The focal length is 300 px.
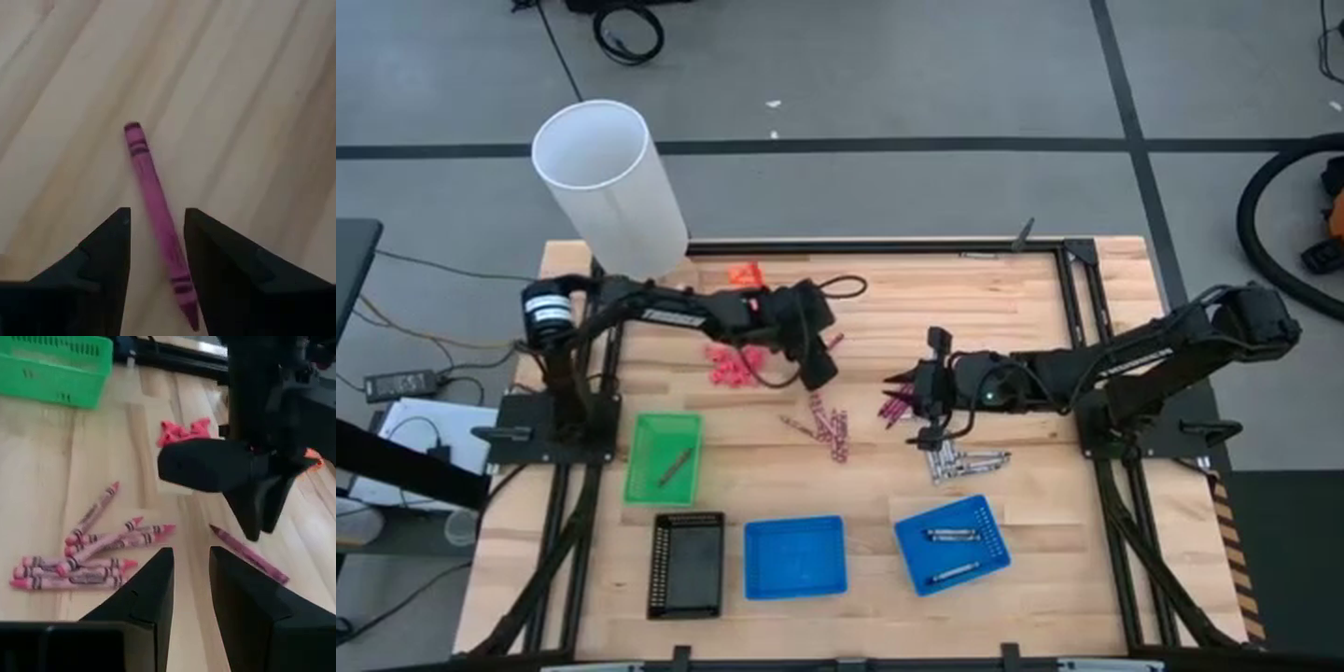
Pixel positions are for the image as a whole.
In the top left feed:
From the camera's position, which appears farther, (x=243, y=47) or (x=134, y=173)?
(x=243, y=47)

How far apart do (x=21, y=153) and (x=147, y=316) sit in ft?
0.293

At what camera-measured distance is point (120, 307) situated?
0.263ft

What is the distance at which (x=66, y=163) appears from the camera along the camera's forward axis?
0.434 feet

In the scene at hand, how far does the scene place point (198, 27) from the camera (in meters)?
0.157

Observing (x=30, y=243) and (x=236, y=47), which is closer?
(x=30, y=243)

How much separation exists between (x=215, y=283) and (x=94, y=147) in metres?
0.082

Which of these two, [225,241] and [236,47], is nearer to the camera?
[225,241]

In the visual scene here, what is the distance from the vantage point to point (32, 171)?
0.129m

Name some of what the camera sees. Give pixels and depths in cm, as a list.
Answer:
- single magenta crayon (154, 197): 13.0 cm

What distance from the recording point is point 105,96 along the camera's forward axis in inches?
5.59

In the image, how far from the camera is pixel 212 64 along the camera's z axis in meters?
0.153

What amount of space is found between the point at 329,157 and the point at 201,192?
0.208 ft

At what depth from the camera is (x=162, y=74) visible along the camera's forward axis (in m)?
0.148

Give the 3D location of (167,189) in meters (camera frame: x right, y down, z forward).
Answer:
(-0.001, 0.010, 0.136)

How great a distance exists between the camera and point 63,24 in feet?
0.484

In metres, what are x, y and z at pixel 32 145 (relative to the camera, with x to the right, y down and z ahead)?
(-0.062, -0.010, 0.132)
